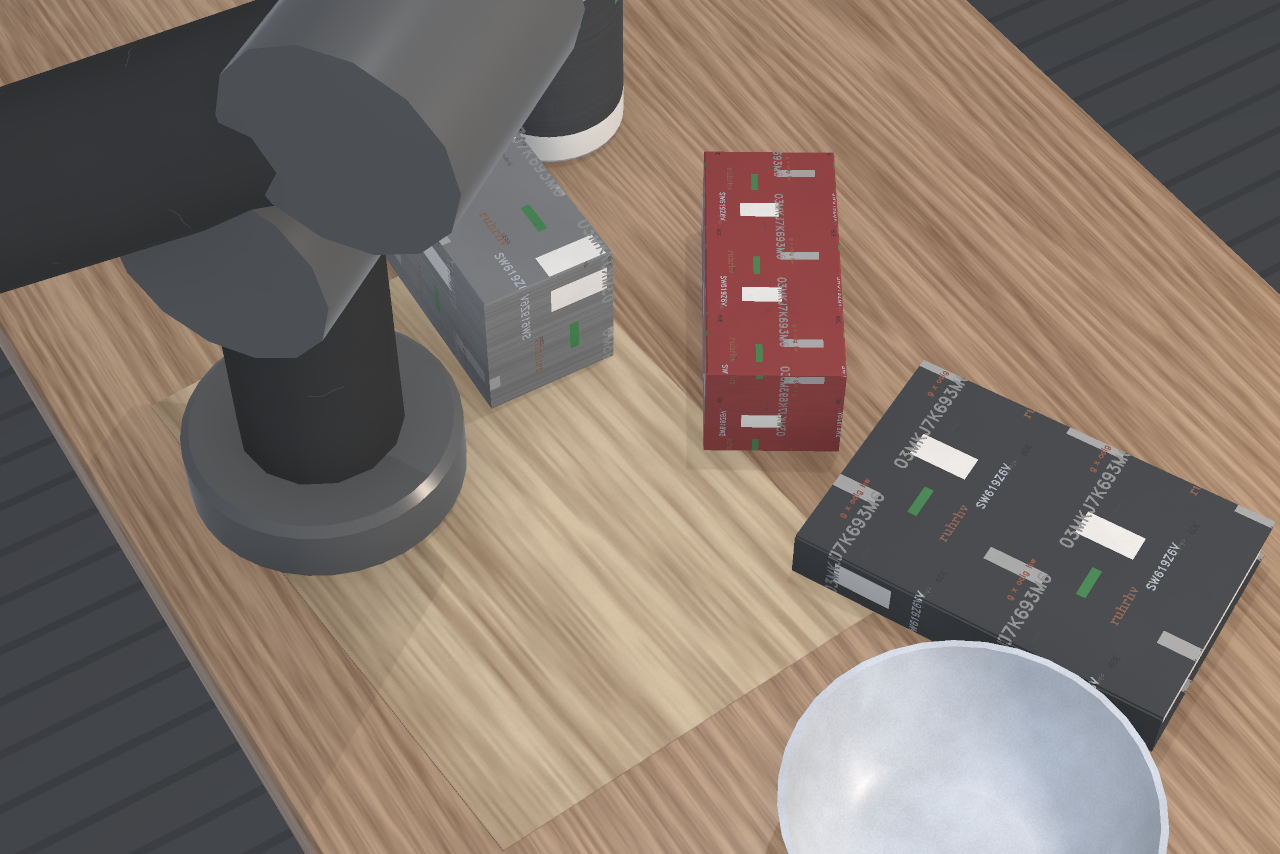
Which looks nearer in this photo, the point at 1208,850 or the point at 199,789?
the point at 1208,850

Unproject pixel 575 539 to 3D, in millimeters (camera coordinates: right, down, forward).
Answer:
(-29, 50, 1048)

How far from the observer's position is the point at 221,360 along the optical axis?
1.07 meters

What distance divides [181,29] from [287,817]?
33.0cm

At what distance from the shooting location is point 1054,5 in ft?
7.99

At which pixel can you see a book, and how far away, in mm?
(1033,543), 1016 mm

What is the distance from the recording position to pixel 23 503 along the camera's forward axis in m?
2.03

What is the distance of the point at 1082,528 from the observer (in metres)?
1.02

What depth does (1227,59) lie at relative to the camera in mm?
2386

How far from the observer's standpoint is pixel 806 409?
105.5cm

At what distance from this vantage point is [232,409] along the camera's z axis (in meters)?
1.05

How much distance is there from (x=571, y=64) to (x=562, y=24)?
291mm

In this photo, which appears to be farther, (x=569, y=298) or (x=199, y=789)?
(x=199, y=789)

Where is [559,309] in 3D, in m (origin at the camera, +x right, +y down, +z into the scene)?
(-0.036, -0.053, 1.068)

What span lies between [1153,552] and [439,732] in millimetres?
313

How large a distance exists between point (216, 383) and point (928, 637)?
0.33 meters

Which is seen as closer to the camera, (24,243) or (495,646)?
(24,243)

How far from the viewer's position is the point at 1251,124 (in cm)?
232.7
